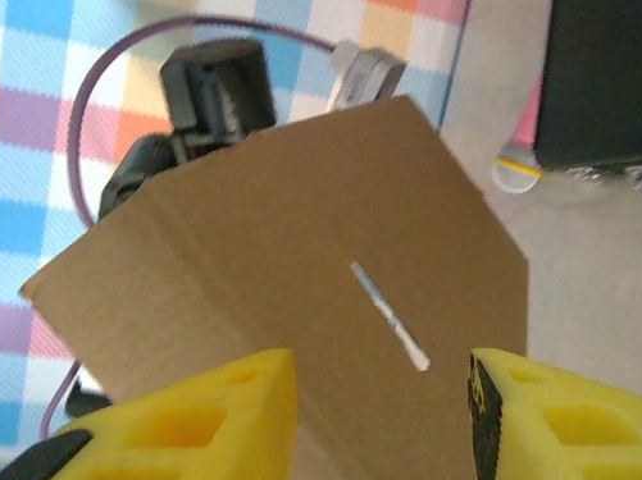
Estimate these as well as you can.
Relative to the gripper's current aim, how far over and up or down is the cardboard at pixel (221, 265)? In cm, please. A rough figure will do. It needs 4cm to the left and 0cm up.
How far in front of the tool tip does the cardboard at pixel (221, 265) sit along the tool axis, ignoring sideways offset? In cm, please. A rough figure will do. Around 3cm forward.
